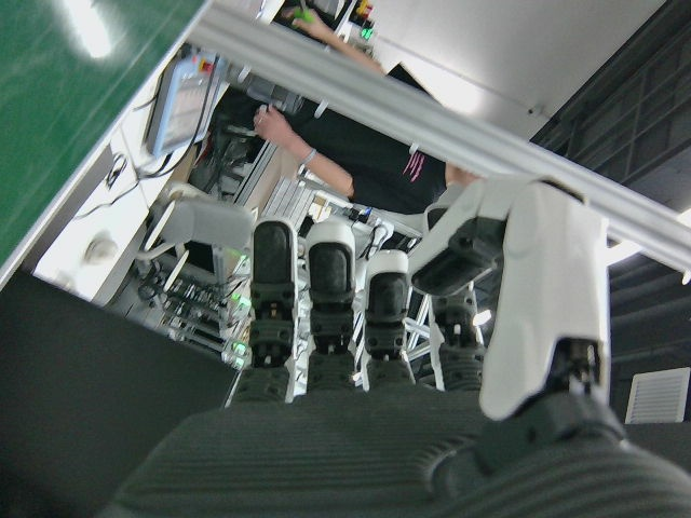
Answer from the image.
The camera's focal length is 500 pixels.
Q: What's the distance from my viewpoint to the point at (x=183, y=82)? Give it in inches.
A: I'd say 40 in.
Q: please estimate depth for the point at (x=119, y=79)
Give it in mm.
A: That's 324 mm.
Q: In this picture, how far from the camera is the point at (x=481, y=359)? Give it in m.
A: It's about 0.18 m away.
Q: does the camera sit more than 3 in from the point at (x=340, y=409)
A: Yes
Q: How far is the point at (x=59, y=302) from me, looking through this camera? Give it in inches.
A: Maybe 22 in.
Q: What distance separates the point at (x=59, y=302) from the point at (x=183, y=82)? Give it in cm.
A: Estimated: 61 cm.
